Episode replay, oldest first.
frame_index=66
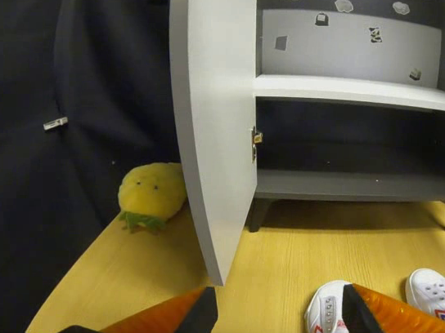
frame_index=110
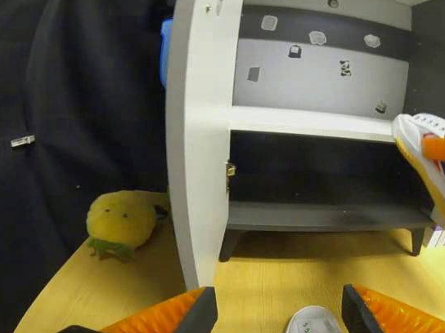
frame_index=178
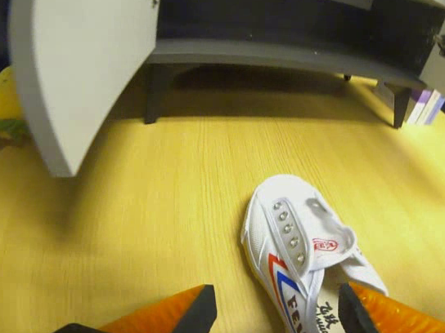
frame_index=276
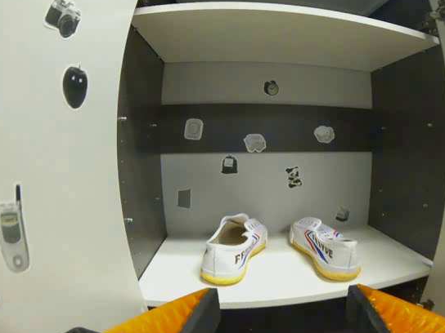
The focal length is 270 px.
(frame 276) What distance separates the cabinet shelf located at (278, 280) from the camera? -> about 35 cm
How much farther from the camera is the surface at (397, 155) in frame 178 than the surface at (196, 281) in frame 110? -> 14 cm
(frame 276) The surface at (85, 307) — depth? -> about 19 cm
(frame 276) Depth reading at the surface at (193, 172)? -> about 56 cm
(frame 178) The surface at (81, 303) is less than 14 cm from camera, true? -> no
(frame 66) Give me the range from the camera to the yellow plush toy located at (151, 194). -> about 54 cm
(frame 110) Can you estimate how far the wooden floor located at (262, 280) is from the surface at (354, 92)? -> about 59 cm
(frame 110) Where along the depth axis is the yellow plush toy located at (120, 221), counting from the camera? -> about 51 cm
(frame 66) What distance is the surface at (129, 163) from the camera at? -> about 94 cm
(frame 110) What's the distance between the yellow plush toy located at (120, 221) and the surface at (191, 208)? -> about 37 cm
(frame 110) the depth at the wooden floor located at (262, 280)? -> about 45 cm
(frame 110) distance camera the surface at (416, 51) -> about 51 cm
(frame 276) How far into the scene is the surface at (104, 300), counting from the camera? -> about 23 cm
